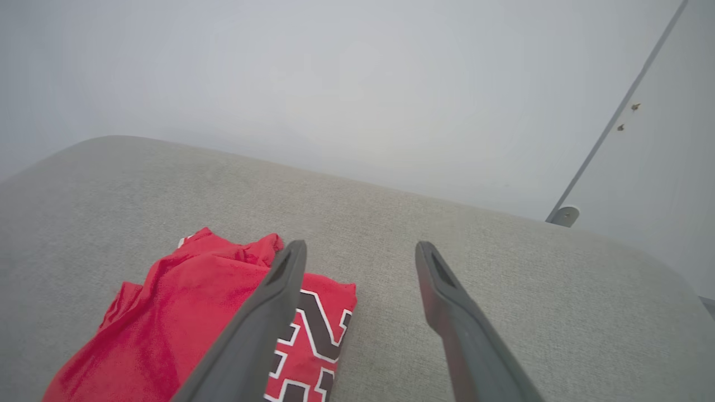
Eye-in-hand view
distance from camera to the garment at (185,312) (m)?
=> Around 0.223 m
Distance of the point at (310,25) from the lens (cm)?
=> Around 46.1 cm
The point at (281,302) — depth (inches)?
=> Around 3.3 in
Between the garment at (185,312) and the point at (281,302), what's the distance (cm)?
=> Around 19.2 cm
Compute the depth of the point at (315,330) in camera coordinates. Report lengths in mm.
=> Around 213 mm
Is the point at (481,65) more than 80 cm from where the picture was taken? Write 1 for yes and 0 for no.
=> 0
